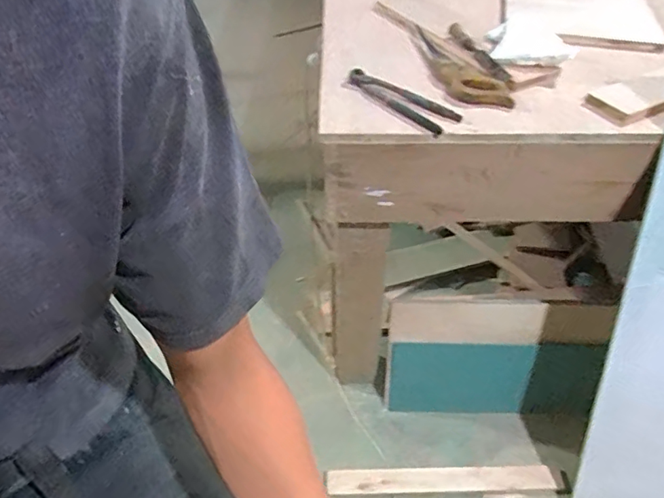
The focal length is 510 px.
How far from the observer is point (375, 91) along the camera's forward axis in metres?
0.949

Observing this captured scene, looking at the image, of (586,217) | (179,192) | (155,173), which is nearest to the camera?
(155,173)

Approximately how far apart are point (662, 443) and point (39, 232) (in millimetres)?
1367

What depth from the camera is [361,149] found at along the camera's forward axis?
0.871m

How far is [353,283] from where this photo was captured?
3.919 feet

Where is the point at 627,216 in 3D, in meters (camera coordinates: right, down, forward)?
(0.520, -0.057, 0.888)

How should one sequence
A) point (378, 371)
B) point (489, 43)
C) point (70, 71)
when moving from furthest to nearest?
point (378, 371) → point (489, 43) → point (70, 71)

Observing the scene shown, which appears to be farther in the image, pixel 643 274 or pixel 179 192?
pixel 643 274

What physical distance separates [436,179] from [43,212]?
0.777 m

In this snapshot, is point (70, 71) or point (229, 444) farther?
point (229, 444)

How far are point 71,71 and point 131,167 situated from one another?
46mm

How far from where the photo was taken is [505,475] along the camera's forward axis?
129.5 cm

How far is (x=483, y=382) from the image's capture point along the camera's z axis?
138.3 cm

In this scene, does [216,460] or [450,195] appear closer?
[216,460]

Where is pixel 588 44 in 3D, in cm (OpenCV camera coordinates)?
(54.5, -43.4, 106.7)

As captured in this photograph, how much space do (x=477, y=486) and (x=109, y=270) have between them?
1.249m

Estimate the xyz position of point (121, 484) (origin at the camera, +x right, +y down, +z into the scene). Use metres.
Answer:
(-0.208, 0.232, 0.516)

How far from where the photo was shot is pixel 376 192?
0.930 metres

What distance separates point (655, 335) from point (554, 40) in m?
0.665

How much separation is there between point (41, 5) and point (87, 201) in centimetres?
8.1

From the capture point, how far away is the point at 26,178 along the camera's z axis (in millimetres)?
206

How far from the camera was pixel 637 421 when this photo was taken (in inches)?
46.52

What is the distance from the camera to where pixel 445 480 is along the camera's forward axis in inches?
49.86
